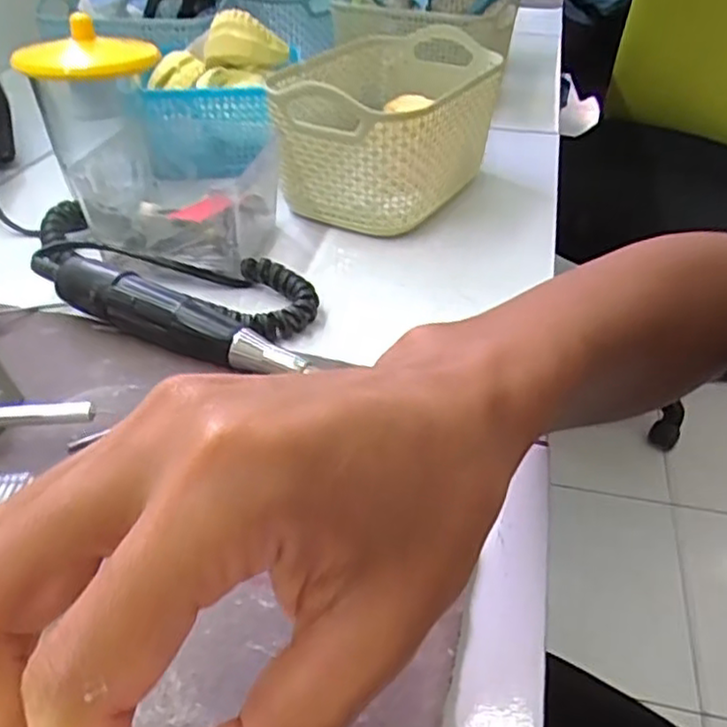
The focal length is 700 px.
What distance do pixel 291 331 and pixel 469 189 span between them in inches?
7.87

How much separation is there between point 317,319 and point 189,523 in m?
0.252

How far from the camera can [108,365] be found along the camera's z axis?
333 mm

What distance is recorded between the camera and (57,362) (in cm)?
33.5

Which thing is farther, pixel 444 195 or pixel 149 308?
pixel 444 195

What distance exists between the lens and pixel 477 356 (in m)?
0.197

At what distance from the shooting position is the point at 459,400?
0.575ft

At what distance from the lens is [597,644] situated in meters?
1.036

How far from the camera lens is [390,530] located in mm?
142

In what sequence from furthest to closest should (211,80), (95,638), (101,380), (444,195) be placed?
1. (211,80)
2. (444,195)
3. (101,380)
4. (95,638)

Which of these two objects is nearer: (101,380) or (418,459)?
(418,459)

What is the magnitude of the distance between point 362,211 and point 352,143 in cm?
4.3

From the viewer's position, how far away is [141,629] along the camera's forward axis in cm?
11.6

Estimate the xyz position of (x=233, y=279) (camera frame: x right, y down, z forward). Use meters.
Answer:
(-0.073, -0.047, 0.391)

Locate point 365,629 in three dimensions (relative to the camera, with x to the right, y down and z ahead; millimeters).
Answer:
(0, 54, 141)

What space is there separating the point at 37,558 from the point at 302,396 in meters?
0.058

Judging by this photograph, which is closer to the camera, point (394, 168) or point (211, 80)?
point (394, 168)

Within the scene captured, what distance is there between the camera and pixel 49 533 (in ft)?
0.426

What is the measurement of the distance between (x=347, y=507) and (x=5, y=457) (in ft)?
0.679

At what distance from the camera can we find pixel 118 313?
13.29 inches

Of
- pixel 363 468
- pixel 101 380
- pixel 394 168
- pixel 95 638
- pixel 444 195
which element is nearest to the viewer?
pixel 95 638

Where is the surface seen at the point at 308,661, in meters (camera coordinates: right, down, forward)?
(-0.011, 0.059, 0.138)

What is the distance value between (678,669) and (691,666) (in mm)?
22
